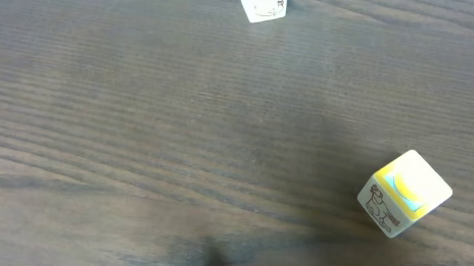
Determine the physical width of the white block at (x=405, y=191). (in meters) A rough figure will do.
around 0.04 meters
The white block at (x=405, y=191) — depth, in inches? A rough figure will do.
around 6 inches
